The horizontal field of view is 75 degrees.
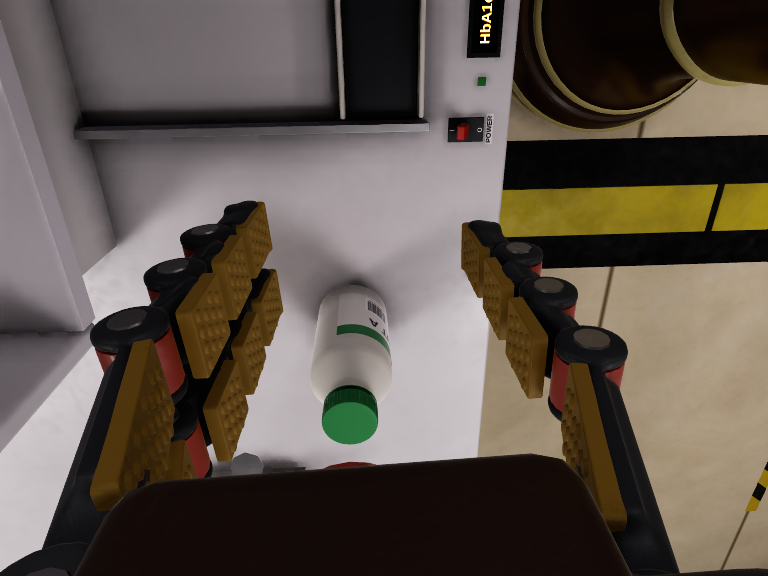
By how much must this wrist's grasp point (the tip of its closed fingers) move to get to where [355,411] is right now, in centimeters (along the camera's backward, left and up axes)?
(-25.2, 1.9, -10.9)

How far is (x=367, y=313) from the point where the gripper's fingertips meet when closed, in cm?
35.6

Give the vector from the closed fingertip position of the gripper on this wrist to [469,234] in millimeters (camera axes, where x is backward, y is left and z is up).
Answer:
(-3, -34, 13)

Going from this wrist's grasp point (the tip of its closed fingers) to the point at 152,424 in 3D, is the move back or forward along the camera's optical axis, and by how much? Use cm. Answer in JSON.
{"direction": "back", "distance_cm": 8.5}

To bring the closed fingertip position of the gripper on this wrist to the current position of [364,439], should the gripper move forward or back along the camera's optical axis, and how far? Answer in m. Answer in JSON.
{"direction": "forward", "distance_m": 0.266}

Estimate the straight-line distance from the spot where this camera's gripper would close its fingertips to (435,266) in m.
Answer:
0.411

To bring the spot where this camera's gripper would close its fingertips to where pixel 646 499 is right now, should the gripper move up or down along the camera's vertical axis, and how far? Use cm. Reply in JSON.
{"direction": "down", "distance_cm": 3.8}

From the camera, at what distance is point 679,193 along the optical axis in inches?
55.37

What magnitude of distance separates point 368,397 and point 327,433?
47 millimetres

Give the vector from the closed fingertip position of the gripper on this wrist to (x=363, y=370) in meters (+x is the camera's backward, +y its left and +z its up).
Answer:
(-0.285, 0.014, -0.080)

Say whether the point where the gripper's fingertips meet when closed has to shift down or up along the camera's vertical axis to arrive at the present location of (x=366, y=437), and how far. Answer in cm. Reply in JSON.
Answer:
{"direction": "down", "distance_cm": 13.5}

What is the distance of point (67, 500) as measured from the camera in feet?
0.219

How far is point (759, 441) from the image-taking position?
1.915 m

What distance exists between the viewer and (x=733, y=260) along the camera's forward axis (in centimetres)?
155.4

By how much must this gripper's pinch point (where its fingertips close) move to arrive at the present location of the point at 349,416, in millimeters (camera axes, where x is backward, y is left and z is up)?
(-254, 24, -114)

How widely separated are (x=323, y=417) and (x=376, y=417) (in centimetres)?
4.5

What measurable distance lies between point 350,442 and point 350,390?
47mm

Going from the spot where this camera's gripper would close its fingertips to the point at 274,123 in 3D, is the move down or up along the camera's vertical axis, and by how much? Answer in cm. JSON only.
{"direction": "up", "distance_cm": 15.6}

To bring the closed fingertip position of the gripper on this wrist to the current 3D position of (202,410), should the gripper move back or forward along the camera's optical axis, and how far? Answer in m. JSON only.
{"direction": "back", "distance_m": 0.043}

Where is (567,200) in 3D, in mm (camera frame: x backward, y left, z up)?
(-1401, -514, 245)
